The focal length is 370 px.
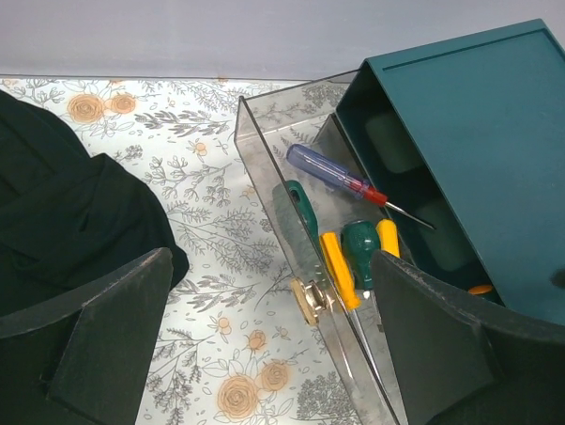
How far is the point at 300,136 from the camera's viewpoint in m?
0.396

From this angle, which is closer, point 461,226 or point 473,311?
point 473,311

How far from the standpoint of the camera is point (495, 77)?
0.350 m

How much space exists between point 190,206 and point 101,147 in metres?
0.120

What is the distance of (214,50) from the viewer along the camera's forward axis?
445 mm

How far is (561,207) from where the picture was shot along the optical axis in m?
0.318

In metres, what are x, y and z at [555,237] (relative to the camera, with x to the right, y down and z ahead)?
(0.225, 0.021, 0.306)

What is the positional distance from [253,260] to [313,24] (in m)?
0.284

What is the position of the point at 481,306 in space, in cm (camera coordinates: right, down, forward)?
(4.8, 2.3, 8.9)

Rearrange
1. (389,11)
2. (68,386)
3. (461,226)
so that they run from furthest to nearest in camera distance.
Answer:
(389,11) → (461,226) → (68,386)

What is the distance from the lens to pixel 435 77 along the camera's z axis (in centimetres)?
33.0

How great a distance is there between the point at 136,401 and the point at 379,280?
0.093m

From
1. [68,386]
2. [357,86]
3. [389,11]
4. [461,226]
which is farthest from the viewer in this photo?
[389,11]

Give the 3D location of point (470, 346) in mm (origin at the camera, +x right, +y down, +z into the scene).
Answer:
(39, 28, 76)

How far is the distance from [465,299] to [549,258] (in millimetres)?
265

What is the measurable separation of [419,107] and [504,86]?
0.342 feet

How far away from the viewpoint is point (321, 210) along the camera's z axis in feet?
1.182

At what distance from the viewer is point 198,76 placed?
1.558ft

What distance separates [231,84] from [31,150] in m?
0.240

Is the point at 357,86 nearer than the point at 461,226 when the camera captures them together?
No

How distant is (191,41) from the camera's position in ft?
1.402

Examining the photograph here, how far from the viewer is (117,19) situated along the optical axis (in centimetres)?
38.1
